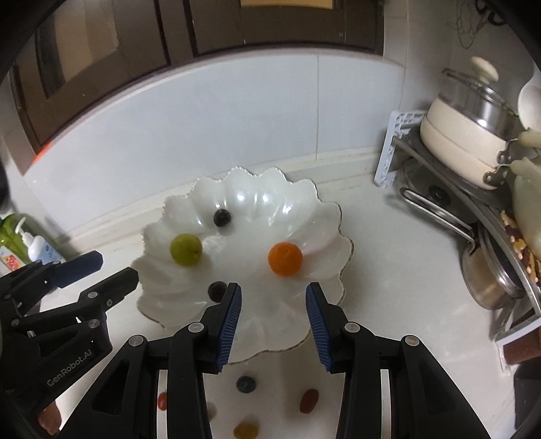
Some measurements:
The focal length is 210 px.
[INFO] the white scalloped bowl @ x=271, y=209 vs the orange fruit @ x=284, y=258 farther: the white scalloped bowl
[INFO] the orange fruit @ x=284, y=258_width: 44 mm
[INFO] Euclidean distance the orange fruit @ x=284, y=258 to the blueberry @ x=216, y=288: 94 mm
